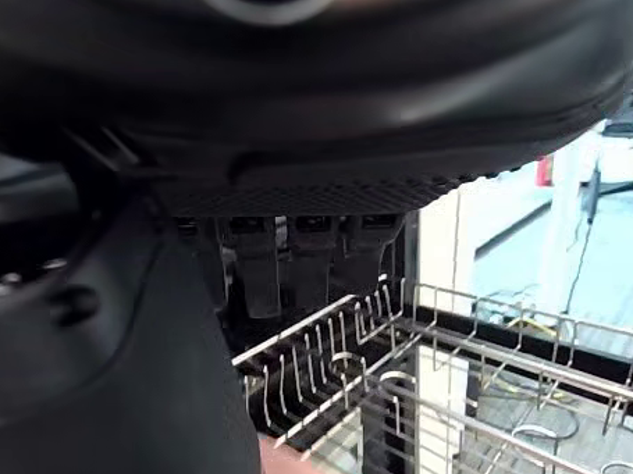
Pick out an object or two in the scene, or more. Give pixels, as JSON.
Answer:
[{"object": "rack wires", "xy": [534, 377]}]

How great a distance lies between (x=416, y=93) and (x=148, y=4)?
0.033 m

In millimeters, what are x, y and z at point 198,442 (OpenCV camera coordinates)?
(-18, 31, 62)

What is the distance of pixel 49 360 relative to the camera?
0.149ft

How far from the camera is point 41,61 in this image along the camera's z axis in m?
0.046

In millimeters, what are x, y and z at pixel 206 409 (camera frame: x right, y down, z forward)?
(-17, 27, 64)

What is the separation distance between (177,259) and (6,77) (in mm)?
29

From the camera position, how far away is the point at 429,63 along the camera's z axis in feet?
0.172

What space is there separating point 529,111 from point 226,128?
0.043 meters

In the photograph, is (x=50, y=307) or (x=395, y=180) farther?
(x=395, y=180)

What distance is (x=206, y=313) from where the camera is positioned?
0.067 metres

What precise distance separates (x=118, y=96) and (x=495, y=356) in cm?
59.3

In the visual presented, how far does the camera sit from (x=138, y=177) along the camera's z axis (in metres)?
0.061

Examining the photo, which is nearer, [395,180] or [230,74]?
[230,74]

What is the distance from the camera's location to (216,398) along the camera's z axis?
0.217 ft

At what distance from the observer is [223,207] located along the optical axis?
0.074 meters

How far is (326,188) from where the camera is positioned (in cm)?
7.3
